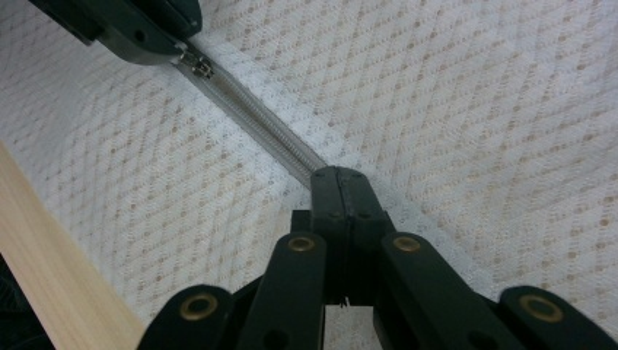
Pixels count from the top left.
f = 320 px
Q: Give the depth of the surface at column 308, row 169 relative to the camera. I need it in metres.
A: 0.103 metres
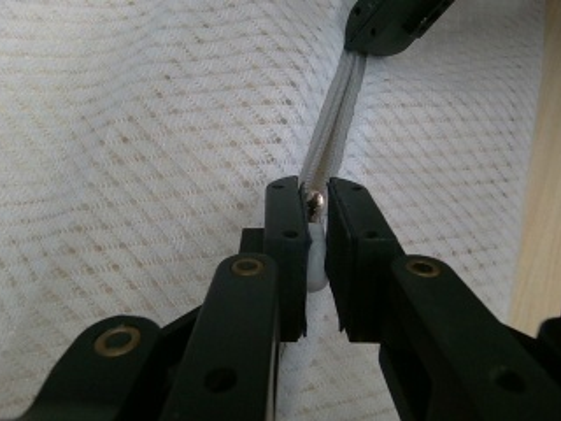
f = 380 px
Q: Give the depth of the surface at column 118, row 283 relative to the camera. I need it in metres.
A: 0.121 metres
